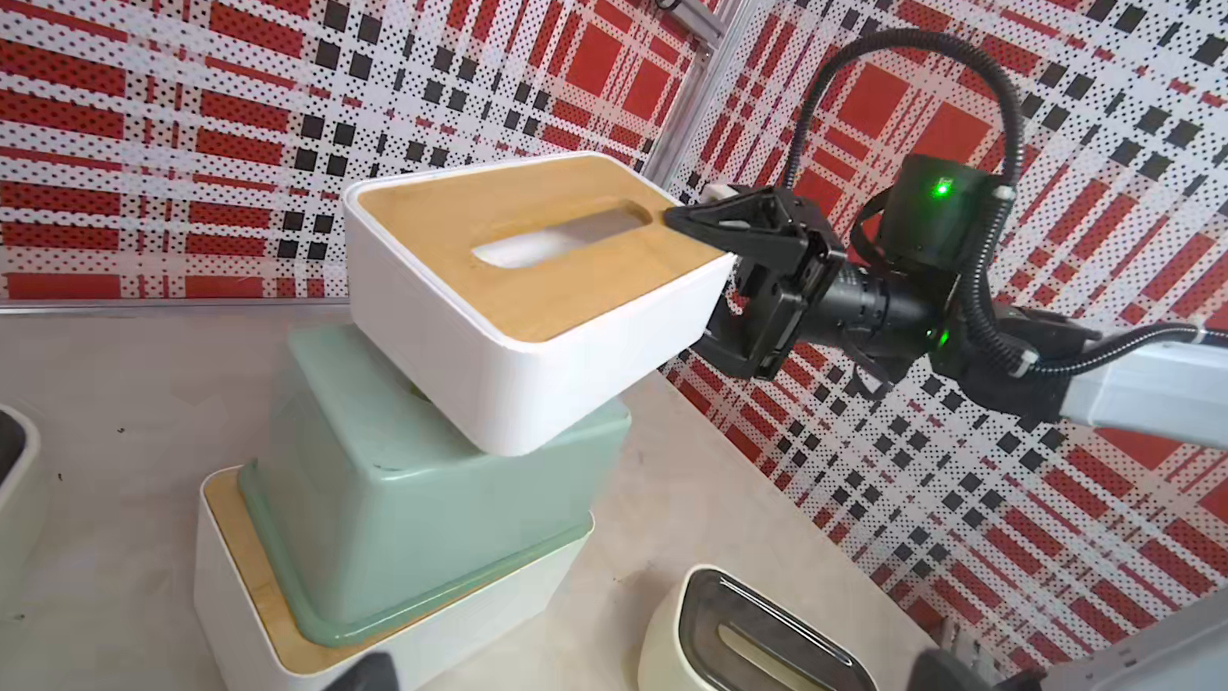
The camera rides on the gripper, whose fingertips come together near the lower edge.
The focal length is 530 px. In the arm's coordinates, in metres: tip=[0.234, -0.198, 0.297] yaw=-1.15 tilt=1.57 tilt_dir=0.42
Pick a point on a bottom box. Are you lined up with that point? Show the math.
Bottom box: pixel (277, 669)
Where the gripper would land, going straight down: below the image
Error right in the image: about -0.097 m
Error up in the image: about 0.096 m
Image right, in the arm's axes = (cos(yaw), sin(yaw)) = (cos(-1.15), sin(-1.15)) = (0.408, -0.913)
Image up, in the arm's axes = (-sin(yaw), cos(yaw)) = (0.913, 0.408)
Move = error right * image right + error up * image up = -0.097 * (0.408, -0.913) + 0.096 * (0.913, 0.408) = (0.048, 0.128) m
Target = tip + move = (0.234, -0.198) + (0.048, 0.128) = (0.282, -0.070) m
Distance to move = sqrt(0.048^2 + 0.128^2) = 0.137 m
Lined up (within 0.02 m)? 0.137 >= 0.02, so no
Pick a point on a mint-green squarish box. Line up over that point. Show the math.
Mint-green squarish box: pixel (392, 516)
Where the gripper would land, going straight down: below the image
Error right in the image: about -0.074 m
Error up in the image: about 0.118 m
Image right, in the arm's axes = (cos(yaw), sin(yaw)) = (cos(-1.15), sin(-1.15)) = (0.408, -0.913)
Image up, in the arm's axes = (-sin(yaw), cos(yaw)) = (0.913, 0.408)
Move = error right * image right + error up * image up = -0.074 * (0.408, -0.913) + 0.118 * (0.913, 0.408) = (0.078, 0.116) m
Target = tip + move = (0.234, -0.198) + (0.078, 0.116) = (0.312, -0.082) m
Distance to move = sqrt(0.078^2 + 0.116^2) = 0.140 m
Lined up before moving (within 0.02 m)? 0.140 >= 0.02, so no
